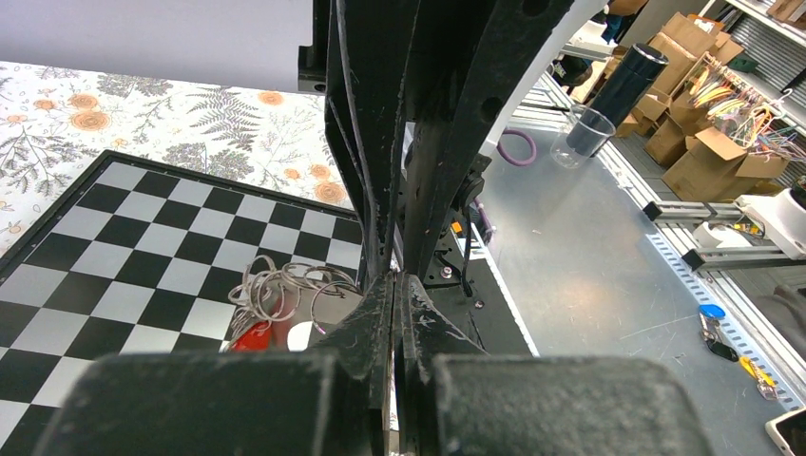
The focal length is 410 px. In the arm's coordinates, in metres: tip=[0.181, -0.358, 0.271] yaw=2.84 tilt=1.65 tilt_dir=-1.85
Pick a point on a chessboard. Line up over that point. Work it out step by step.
Chessboard: pixel (122, 271)
Where the gripper would land: below the picture
Error right in the picture ≈ -0.201 m
Error up in the picture ≈ 0.142 m
Picture right, in the arm's axes = (cos(yaw), sin(yaw)) = (cos(2.84), sin(2.84)) = (-0.955, 0.297)
Picture up, in the arm's axes = (-sin(yaw), cos(yaw)) = (-0.297, -0.955)
Move = error right × picture right + error up × picture up = -0.201 × (-0.955, 0.297) + 0.142 × (-0.297, -0.955) = (0.150, -0.195) m
New position = tip + move = (0.181, -0.358) + (0.150, -0.195) = (0.331, -0.553) m
Length of the move = √(0.150² + (-0.195)²) = 0.246 m
Already lined up (within 0.02 m)? 0.246 ≥ 0.02, so no
